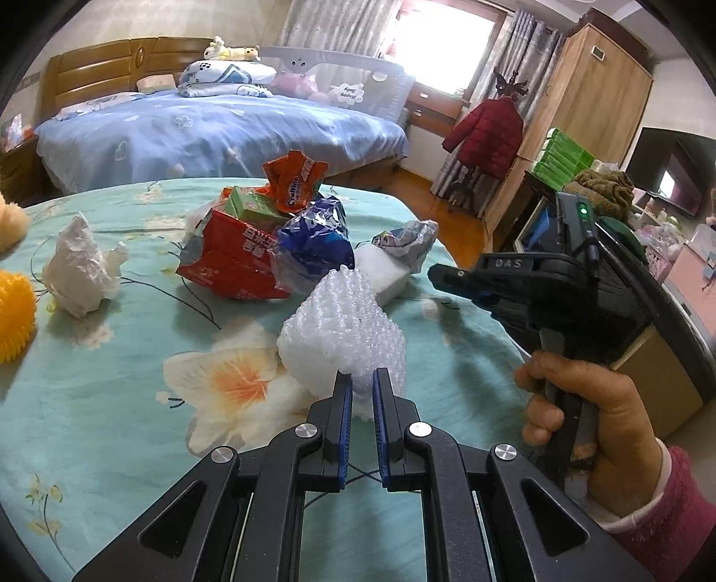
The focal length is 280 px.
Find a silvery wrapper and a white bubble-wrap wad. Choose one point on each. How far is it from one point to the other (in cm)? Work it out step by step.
Silvery wrapper: at (412, 241), depth: about 23.0 cm
White bubble-wrap wad: at (344, 326), depth: about 12.7 cm
Offset across the image: about 8.3 cm
Depth offset = 23.0 - 12.7 = 10.3 cm
Total distance = sqrt(offset across the image^2 + depth offset^2) = sqrt(8.3^2 + 10.3^2) = 13.2 cm
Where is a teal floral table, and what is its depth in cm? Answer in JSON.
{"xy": [134, 403], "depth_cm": 10.8}
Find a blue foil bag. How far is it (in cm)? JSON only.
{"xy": [313, 246], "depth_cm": 15.0}
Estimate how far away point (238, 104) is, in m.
0.510
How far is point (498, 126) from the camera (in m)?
1.522
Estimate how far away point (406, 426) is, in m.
0.079
